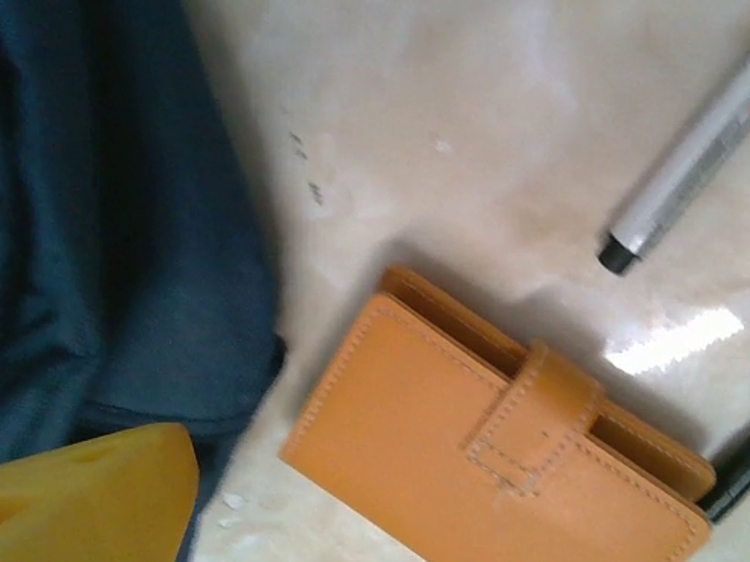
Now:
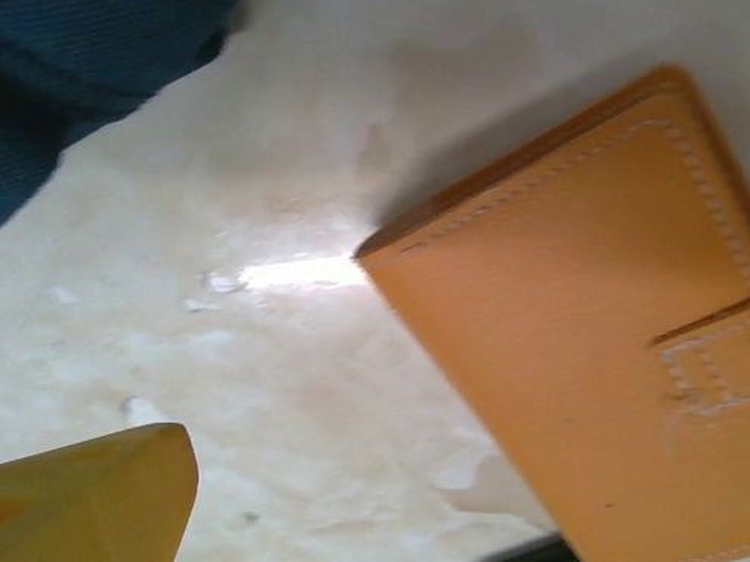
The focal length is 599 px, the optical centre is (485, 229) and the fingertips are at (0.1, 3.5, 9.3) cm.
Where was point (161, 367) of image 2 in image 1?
out of view
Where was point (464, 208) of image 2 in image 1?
[312, 404]
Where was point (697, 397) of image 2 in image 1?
[510, 482]
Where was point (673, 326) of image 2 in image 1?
[464, 433]
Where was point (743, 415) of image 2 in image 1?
[549, 484]
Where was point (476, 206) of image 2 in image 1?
[316, 401]
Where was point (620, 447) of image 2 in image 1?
[491, 537]
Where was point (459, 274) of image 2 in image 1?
[333, 447]
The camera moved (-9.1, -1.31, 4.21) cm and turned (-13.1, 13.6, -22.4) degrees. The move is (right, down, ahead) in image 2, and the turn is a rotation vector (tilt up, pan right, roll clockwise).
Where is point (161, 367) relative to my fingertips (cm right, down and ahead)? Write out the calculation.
Same point in image 1: out of view, so can't triangulate
Depth ≈ 16.5 cm
Right of the camera = (x − centre x) × depth / focal length = (161 − 485) × 16.5 / 599 = -8.9 cm
Down from the camera = (y − centre y) × depth / focal length = (367 − 229) × 16.5 / 599 = 3.8 cm
From the fingertips = (right, down, depth) − fingertips = (-8.9, 3.8, 16.5) − (0.1, 3.5, 9.3) = (-9.0, 0.3, 7.2) cm
Between the fingers? no
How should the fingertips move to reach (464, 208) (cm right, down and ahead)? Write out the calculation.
Same point in image 1: (312, 404)
Lens distortion: small
Without the rotation = (312, 404) rotated by (13.1, -13.6, 22.4) degrees = (120, 163)
Parallax in x = 120 − 464 = -344 px
Pixels from centre = 120 − 485 = -365 px
Depth = (focal length × move right − pixels from centre × move ahead) / parallax = (599 × (-9.1) − (-365) × 4.21) / (-344) = (-5450.9 − (-1536.65)) / (-344) = -3914.25 / (-344) = 11.4 cm
Right of the camera = (x − centre x) × depth / focal length = (464 − 485) × 11.4 / 599 = -0.4 cm
Down from the camera = (y − centre y) × depth / focal length = (208 − 229) × 11.4 / 599 = -0.4 cm
From the fingertips = (right, down, depth) − fingertips = (-0.4, -0.4, 11.4) − (0.1, 3.5, 9.3) = (-0.5, -3.9, 2.1) cm
Between the fingers? no
